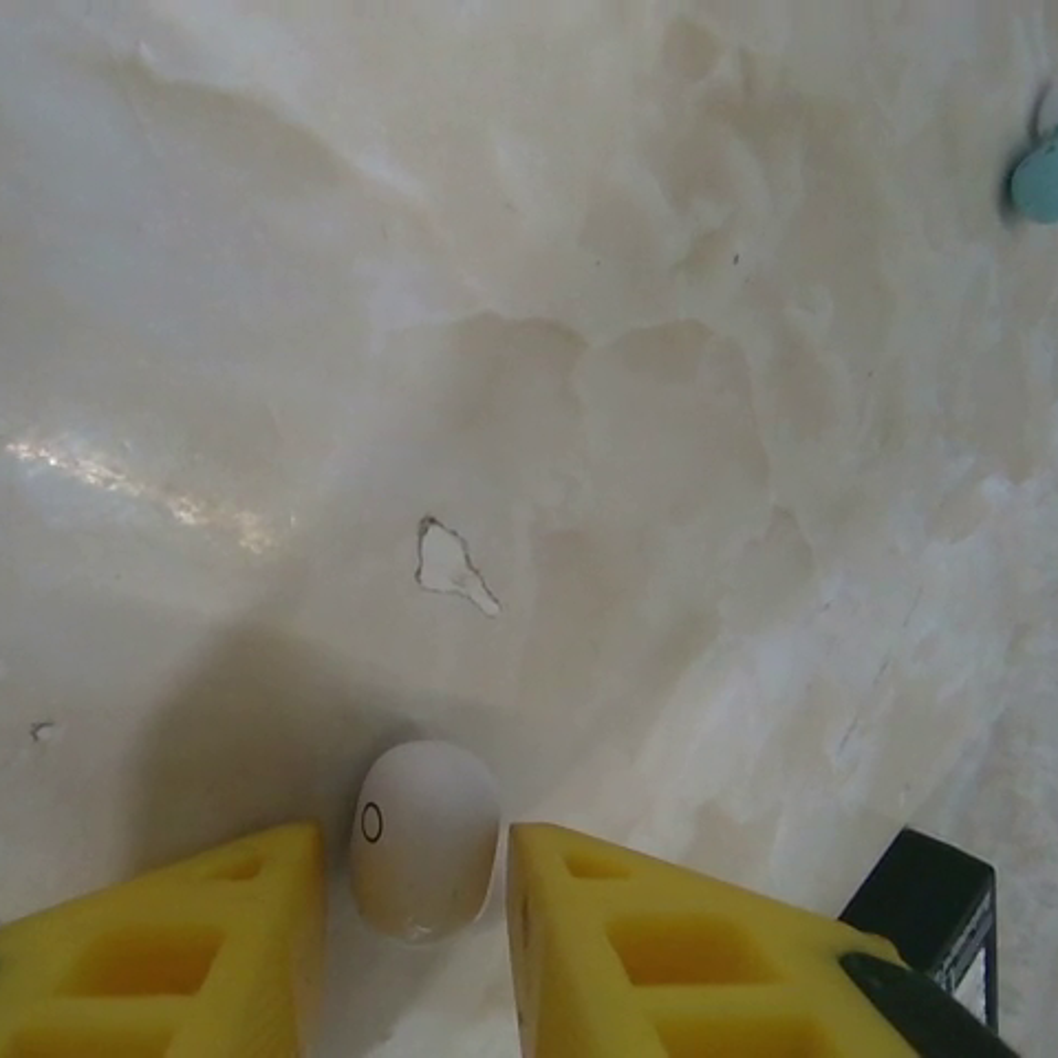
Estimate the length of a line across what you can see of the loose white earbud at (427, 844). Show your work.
Physical size ≈ 2.0 cm
Opposite edges: (427, 741), (427, 940)
Size in pixels = 940 − 741 = 199 px
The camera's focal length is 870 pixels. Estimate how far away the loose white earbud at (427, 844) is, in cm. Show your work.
Distance from the camera = focal length × physical size / size in pixels = 870 × 2.0 / 199 = 8.7 cm
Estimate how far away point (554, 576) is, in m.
0.11
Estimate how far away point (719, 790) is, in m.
0.14
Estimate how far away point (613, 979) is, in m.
0.06
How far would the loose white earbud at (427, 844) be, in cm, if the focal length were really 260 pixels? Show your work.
Distance from the camera = focal length × physical size / size in pixels = 260 × 2.0 / 199 = 2.6 cm
